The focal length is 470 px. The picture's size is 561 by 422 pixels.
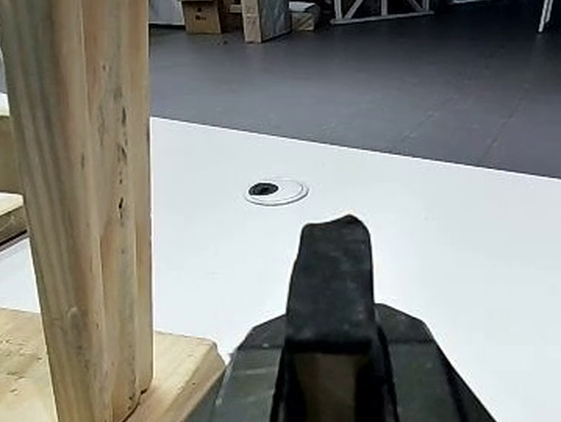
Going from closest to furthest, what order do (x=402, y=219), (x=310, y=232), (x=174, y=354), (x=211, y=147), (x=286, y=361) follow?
(x=286, y=361)
(x=310, y=232)
(x=174, y=354)
(x=402, y=219)
(x=211, y=147)

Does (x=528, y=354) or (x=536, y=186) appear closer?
(x=528, y=354)

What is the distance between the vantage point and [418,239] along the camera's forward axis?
0.347 metres

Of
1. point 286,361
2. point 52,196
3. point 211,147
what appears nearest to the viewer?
point 286,361

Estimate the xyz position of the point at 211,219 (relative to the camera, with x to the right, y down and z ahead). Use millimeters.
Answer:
(-56, 8, 406)

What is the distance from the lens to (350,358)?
0.218 ft

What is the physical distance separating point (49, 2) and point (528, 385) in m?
0.238

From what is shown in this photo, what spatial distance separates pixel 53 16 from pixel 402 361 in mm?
106

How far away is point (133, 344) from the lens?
18.0 centimetres

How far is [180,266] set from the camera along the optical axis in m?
0.344

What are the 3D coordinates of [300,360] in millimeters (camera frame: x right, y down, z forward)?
(3, 22, 68)

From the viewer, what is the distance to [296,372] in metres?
0.069

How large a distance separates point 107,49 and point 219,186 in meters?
0.331

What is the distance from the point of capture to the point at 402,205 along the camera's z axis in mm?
398

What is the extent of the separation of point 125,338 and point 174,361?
5.0 cm

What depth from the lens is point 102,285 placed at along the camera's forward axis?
155 millimetres

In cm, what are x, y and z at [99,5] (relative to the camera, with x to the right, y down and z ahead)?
(-4.2, -4.7, 12.7)

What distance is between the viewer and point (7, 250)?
388 millimetres

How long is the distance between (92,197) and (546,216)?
0.340m

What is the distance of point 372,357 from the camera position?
0.218 feet

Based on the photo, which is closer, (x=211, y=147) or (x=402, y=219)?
(x=402, y=219)

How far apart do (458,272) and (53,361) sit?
0.797ft

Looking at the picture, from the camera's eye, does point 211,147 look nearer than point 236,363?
No
